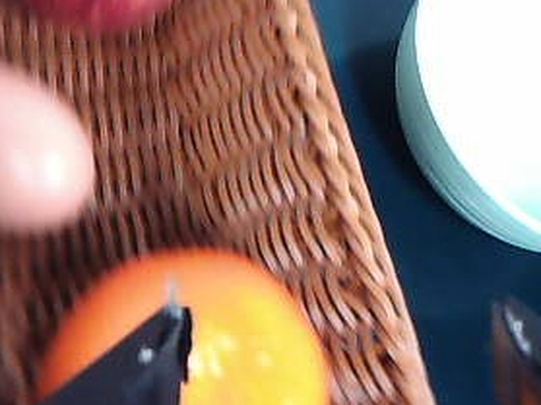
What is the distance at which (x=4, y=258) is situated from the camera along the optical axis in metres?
0.285

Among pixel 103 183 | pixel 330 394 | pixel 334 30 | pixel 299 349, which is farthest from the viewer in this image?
pixel 334 30

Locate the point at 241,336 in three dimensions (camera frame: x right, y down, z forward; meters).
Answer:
(-0.007, 0.035, 0.241)

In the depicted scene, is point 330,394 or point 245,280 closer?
point 245,280

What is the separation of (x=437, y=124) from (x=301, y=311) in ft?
0.270

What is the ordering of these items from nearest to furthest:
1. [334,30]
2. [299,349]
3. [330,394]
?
[299,349] → [330,394] → [334,30]

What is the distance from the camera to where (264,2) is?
0.295 m

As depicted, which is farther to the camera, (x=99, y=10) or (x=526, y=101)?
(x=526, y=101)

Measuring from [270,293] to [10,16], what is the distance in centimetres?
14.0

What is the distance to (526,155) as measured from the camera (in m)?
0.378

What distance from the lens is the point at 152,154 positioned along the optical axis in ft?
1.032

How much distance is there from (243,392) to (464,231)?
0.161m

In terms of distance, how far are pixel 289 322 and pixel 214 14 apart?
0.120m

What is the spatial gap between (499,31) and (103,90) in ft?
0.574

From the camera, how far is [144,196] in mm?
308

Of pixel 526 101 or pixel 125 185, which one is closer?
pixel 125 185

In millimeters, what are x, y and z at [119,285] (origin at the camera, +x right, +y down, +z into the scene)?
(-41, 22, 246)

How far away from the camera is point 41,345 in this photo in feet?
0.924

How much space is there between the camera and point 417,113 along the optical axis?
320 millimetres

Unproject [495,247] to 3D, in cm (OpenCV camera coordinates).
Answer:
(9.5, 1.9, 37.0)

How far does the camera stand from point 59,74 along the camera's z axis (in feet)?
1.024

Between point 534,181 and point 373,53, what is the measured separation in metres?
0.089

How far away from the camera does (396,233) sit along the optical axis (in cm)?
35.2
